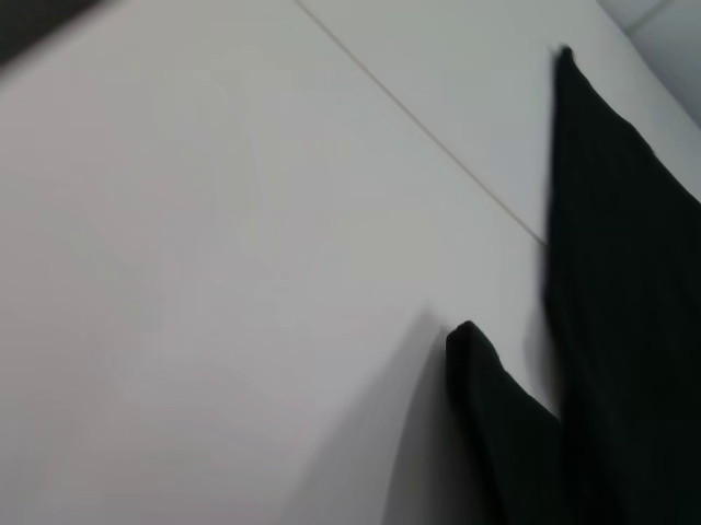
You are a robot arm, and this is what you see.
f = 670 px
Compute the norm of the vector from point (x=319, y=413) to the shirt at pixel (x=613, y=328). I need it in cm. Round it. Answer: approx. 24 centimetres
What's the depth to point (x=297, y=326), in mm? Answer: approx. 226 millimetres
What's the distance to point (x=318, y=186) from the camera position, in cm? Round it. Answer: approx. 27 centimetres
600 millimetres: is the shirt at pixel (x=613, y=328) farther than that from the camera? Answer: no
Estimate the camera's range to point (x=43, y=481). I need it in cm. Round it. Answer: approx. 15 centimetres
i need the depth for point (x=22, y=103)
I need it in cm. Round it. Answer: approx. 20 centimetres
